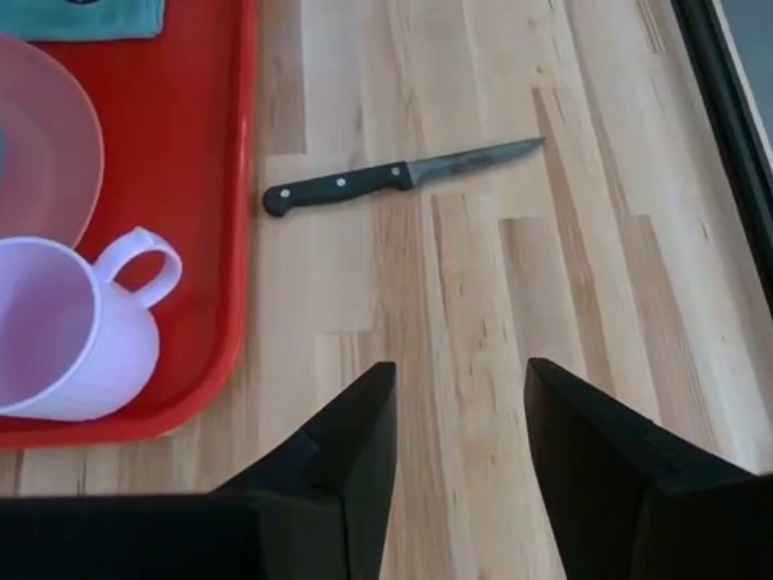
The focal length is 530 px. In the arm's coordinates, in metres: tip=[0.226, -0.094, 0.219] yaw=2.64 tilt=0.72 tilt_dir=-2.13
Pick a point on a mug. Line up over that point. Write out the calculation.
Mug: pixel (33, 339)
Where the gripper would land: (409, 455)
Gap right in the picture ≈ -0.221 m
Gap up in the picture ≈ 0.062 m
Picture right, in the arm's axes = (cos(yaw), sin(yaw)) = (cos(2.64), sin(2.64)) = (-0.877, 0.481)
Picture up, in the arm's axes = (-sin(yaw), cos(yaw)) = (-0.481, -0.877)
Move = gap right × picture right + gap up × picture up = -0.221 × (-0.877, 0.481) + 0.062 × (-0.481, -0.877) = (0.164, -0.161) m
New position = tip + move = (0.226, -0.094) + (0.164, -0.161) = (0.390, -0.255) m
Distance to move = √(0.164² + (-0.161)²) = 0.230 m
Already lined up (within 0.02 m)? 0.230 ≥ 0.02, so no
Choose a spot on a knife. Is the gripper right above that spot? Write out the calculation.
Knife: pixel (337, 187)
Where the gripper would land: (409, 455)
Gap right in the picture ≈ -0.051 m
Gap up in the picture ≈ 0.178 m
Picture right, in the arm's axes = (cos(yaw), sin(yaw)) = (cos(2.64), sin(2.64)) = (-0.877, 0.481)
Picture up, in the arm's axes = (-sin(yaw), cos(yaw)) = (-0.481, -0.877)
Move = gap right × picture right + gap up × picture up = -0.051 × (-0.877, 0.481) + 0.178 × (-0.481, -0.877) = (-0.041, -0.181) m
New position = tip + move = (0.226, -0.094) + (-0.041, -0.181) = (0.185, -0.275) m
Distance to move = √((-0.041)² + (-0.181)²) = 0.186 m
Lined up (within 0.02 m)? 0.186 ≥ 0.02, so no
